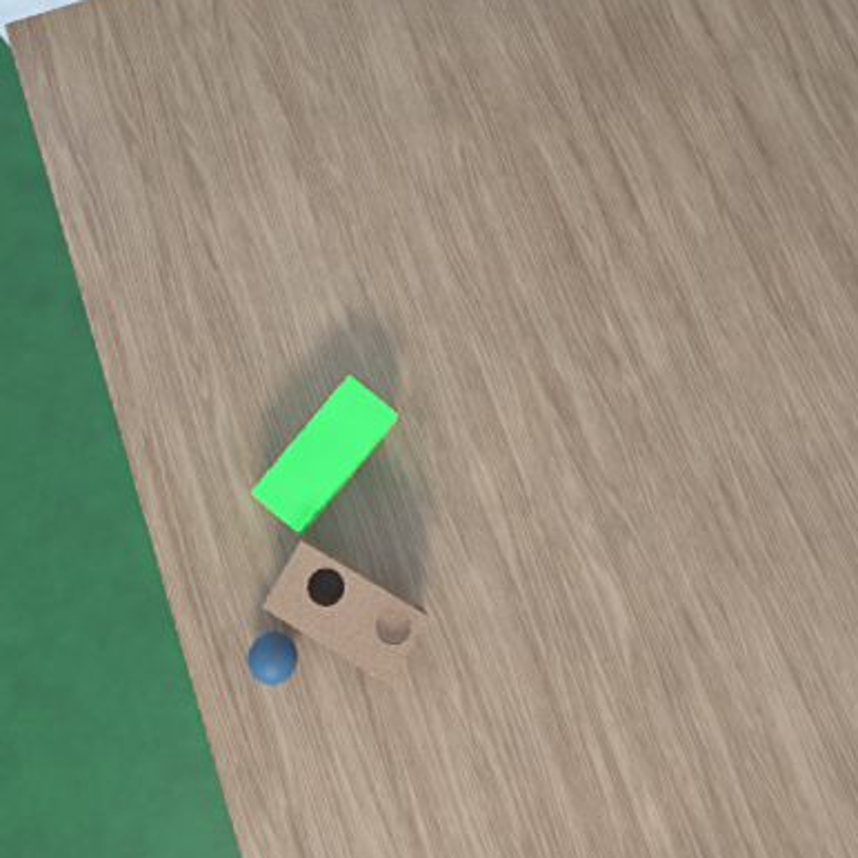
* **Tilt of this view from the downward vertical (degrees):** 8 deg
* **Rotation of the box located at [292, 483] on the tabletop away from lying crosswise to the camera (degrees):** 51 deg
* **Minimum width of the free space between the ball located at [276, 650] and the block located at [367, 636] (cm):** 2 cm
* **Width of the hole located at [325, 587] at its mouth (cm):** 3 cm
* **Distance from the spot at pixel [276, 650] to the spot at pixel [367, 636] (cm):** 8 cm
